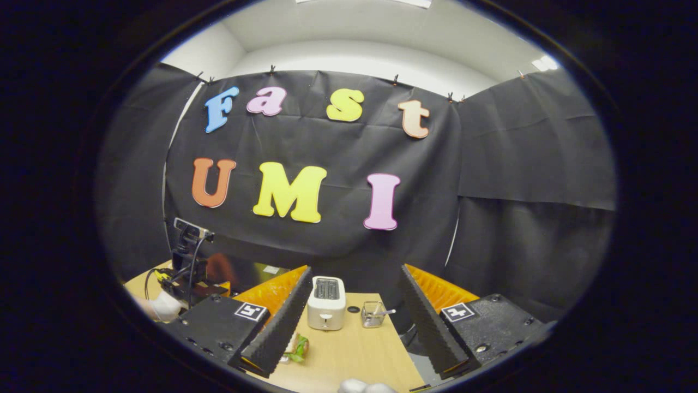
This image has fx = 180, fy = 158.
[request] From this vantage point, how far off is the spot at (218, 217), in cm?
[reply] Its depth is about 73.9 centimetres.
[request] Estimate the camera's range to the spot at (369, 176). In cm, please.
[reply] Close to 83.1 centimetres.
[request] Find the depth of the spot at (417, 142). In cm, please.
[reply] I'd estimate 86.5 centimetres.
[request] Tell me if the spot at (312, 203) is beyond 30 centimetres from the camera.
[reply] yes
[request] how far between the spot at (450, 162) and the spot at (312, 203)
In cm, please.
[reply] Best guess: 79.5 centimetres.
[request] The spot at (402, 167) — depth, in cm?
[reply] Roughly 84.0 centimetres.
